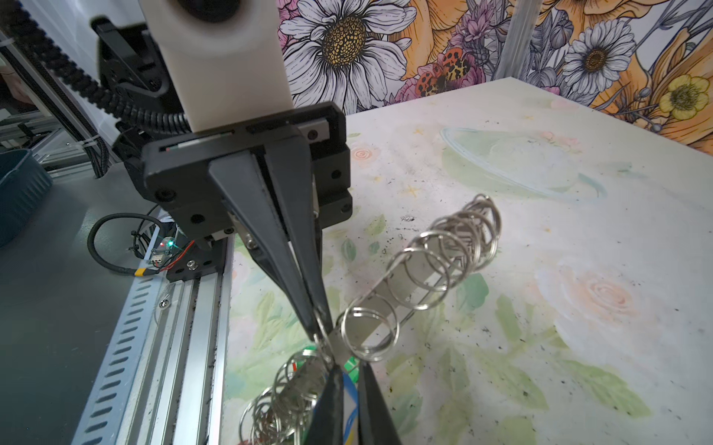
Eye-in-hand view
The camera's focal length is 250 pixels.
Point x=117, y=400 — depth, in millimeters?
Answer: 236 millimeters
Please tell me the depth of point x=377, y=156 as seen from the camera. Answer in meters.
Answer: 0.47 meters
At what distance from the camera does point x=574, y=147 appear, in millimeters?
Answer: 421 millimeters
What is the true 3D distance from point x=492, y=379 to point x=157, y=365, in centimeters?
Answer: 32 centimeters
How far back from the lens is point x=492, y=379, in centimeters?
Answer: 21 centimeters
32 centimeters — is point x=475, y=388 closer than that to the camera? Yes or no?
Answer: yes
